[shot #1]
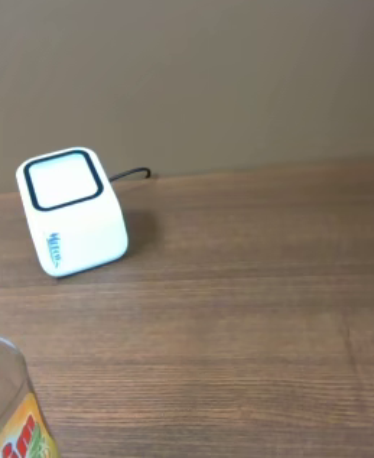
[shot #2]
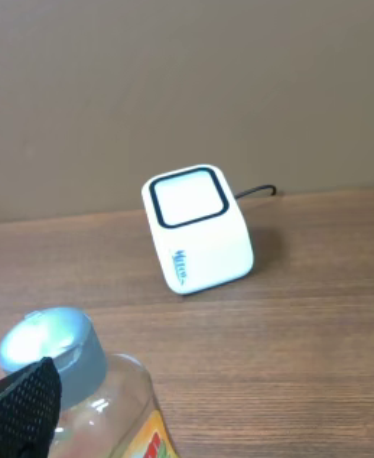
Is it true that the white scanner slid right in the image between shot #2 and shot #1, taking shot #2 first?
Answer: no
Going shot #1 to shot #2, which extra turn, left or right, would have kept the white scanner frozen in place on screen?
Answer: right
